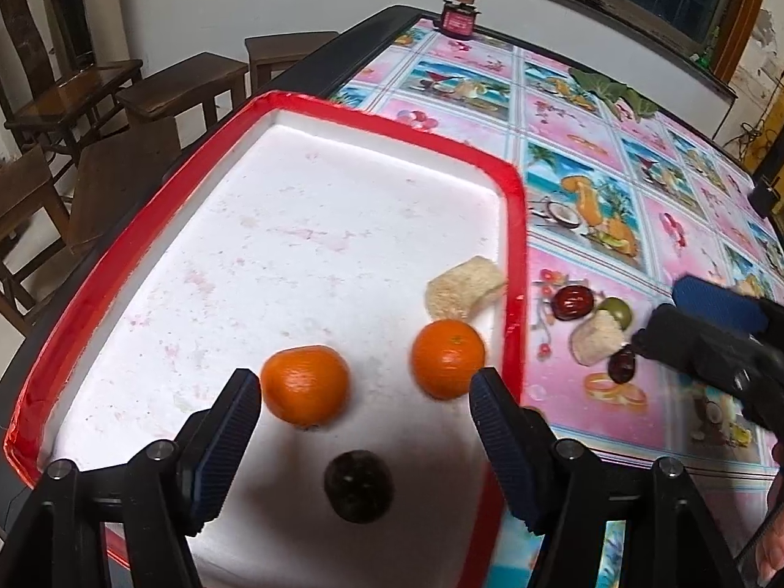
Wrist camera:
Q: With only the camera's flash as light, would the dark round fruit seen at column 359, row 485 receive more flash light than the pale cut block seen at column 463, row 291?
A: yes
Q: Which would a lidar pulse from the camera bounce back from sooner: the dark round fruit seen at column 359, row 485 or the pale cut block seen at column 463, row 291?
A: the dark round fruit
